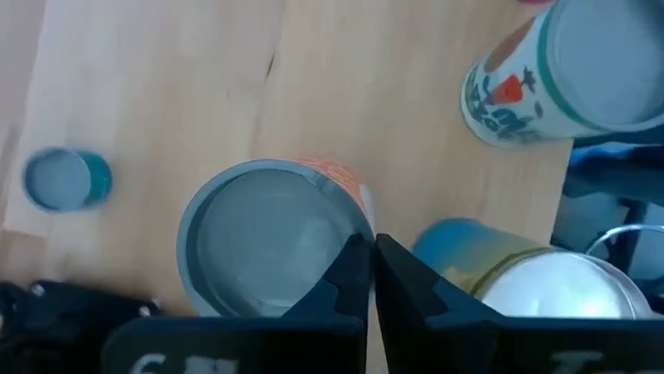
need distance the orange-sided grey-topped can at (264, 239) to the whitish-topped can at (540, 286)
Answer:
Approximately 10.0 centimetres
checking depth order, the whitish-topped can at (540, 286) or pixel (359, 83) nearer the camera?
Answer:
The whitish-topped can at (540, 286)
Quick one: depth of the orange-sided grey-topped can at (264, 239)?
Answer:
Approximately 12.4 centimetres
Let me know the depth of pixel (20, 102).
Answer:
Approximately 34.7 centimetres
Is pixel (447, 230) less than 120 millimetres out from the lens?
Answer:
No
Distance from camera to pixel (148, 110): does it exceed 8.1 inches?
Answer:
Yes
